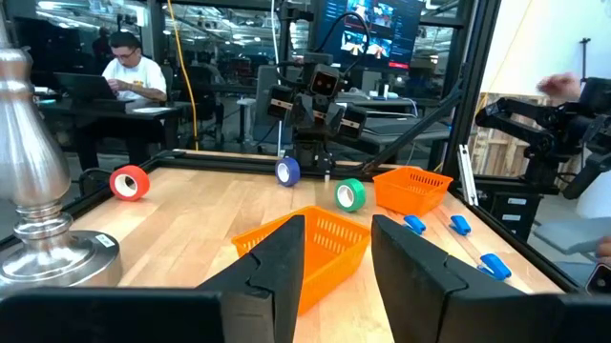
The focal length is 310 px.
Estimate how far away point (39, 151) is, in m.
0.292
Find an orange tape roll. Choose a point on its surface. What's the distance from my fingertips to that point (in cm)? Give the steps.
Where the fingertips would meet: pixel (336, 228), depth ≈ 11.0 cm
Orange tape roll: pixel (132, 191), depth ≈ 55.9 cm
Forward = object depth − fingertip depth = 55.9 − 11.0 = 44.9 cm
Right of the fingertips ≈ -33.0 cm
Down from the fingertips ≈ 1.2 cm
Distance = √(forward² + right² + down²) = √(44.9² + (-33.0)² + 1.2²) = 55.7 cm
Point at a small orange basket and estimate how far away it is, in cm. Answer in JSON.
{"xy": [397, 195], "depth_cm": 59.9}
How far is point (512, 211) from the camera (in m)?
0.782
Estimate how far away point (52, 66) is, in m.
2.906
